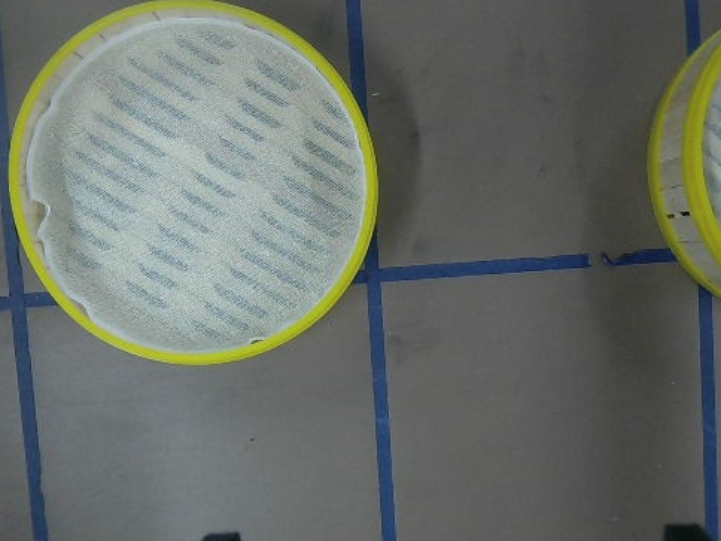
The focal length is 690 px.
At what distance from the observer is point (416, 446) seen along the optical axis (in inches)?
19.24

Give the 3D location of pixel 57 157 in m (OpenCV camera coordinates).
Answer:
(-0.191, -0.071, 0.447)

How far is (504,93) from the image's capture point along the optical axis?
47.8 cm

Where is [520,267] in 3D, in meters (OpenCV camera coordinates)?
(0.114, -0.002, 0.483)

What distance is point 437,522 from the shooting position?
19.32 inches

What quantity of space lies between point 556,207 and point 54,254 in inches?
13.18

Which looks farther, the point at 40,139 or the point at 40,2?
the point at 40,2

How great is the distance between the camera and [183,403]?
48.9 centimetres

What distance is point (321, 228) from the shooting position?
45.6cm

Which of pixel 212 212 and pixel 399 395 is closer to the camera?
pixel 212 212

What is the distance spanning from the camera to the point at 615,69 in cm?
47.7

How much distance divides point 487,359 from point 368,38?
0.785 feet

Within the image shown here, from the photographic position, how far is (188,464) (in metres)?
0.491

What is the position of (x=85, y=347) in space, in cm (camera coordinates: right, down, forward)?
(-19.0, 5.4, 48.8)

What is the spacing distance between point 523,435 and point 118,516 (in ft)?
0.963

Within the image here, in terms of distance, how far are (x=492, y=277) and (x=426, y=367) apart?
79mm

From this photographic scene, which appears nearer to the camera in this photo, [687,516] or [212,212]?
[212,212]

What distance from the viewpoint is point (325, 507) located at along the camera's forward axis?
49.1 centimetres

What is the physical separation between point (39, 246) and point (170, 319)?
89 mm

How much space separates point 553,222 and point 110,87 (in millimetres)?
307

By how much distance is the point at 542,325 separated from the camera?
48.4 cm
